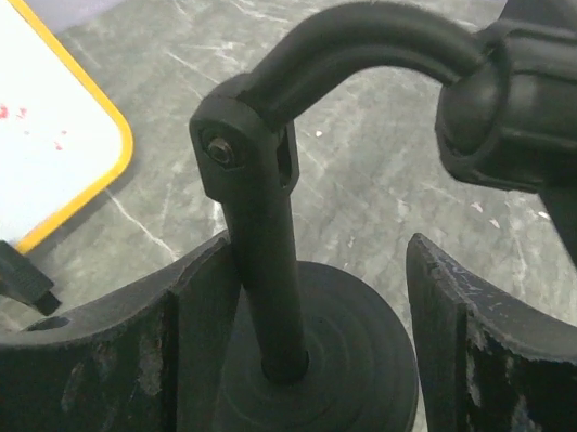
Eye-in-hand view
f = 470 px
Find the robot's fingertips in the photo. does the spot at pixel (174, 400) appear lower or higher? The spot at pixel (174, 400) is lower in the photo.
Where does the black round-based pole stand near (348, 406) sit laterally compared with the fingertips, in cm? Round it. 1 cm right.
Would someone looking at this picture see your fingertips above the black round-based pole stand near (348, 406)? Yes.
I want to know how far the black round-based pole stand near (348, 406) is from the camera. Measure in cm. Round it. The camera is 19 cm from the black round-based pole stand near (348, 406).
